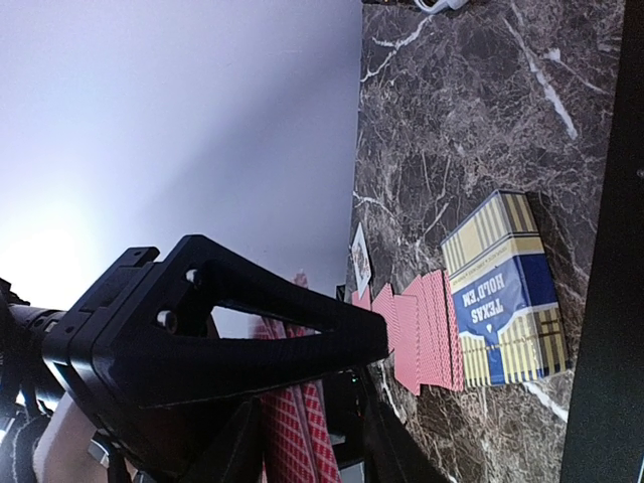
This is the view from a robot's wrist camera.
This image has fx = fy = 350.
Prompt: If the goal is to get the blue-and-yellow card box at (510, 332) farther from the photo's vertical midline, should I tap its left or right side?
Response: left

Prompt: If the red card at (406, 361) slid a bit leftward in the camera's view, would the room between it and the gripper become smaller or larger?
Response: smaller

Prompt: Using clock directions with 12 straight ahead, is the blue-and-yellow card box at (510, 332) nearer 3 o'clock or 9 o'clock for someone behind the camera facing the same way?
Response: 3 o'clock

